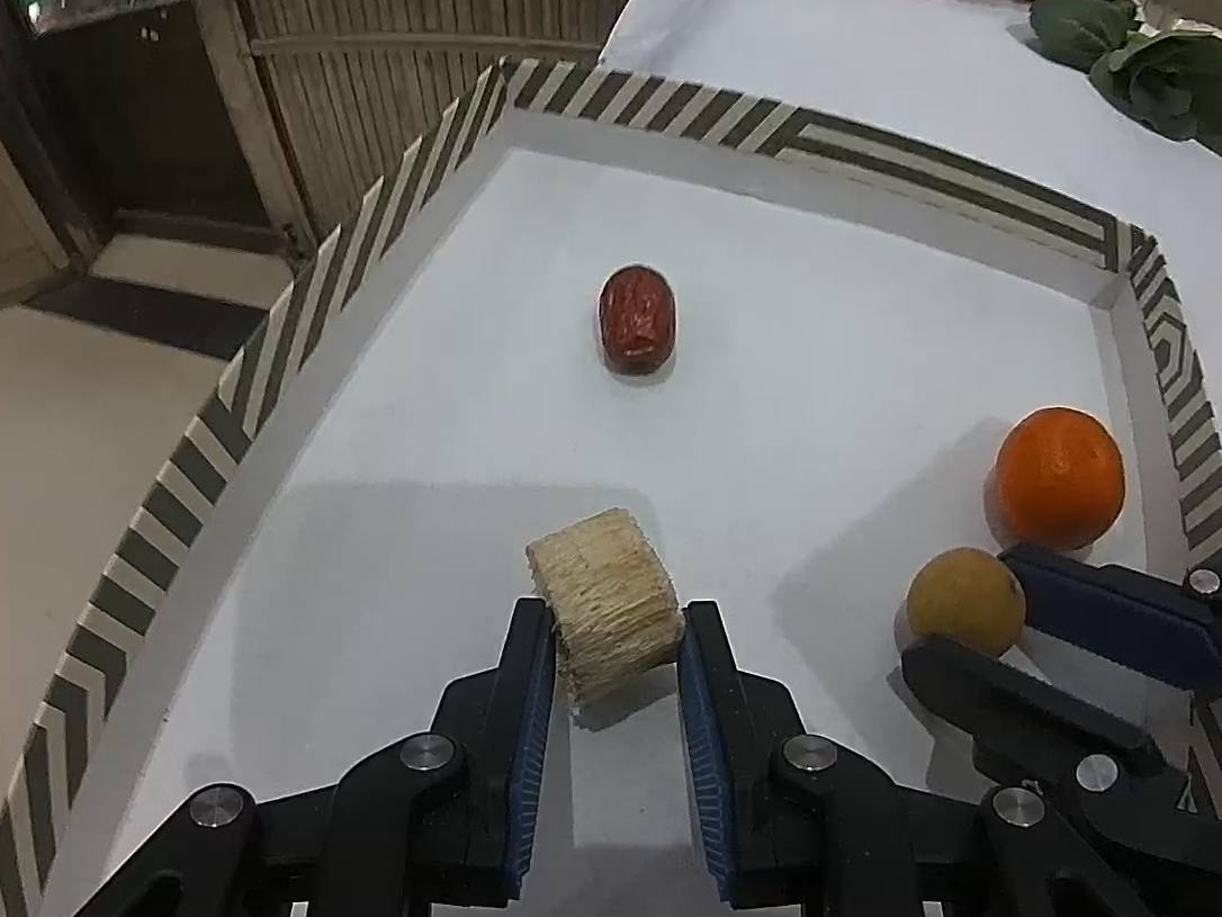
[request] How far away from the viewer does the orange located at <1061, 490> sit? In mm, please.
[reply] That's 129 mm.
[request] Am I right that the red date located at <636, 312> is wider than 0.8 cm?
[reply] yes
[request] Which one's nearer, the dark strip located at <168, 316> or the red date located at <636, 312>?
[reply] The red date is nearer the lens.
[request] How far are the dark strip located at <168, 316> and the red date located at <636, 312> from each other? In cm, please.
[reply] I'd say 148.8 cm.
